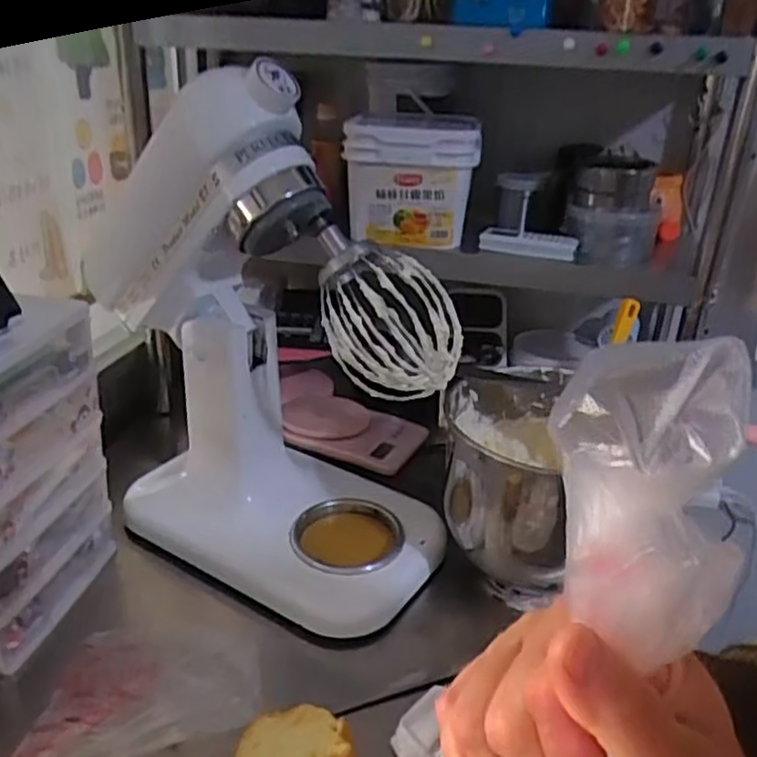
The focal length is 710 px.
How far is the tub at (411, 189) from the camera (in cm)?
92.0
